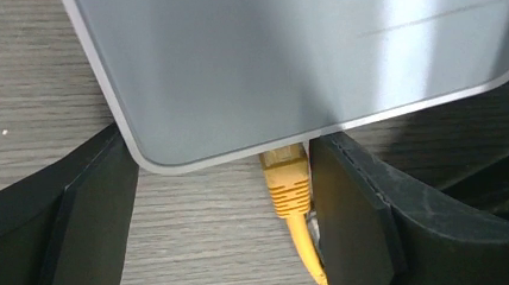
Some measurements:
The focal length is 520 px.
Right or left: which way to slide the gripper toward the yellow plug?
(A) left
(B) right
B
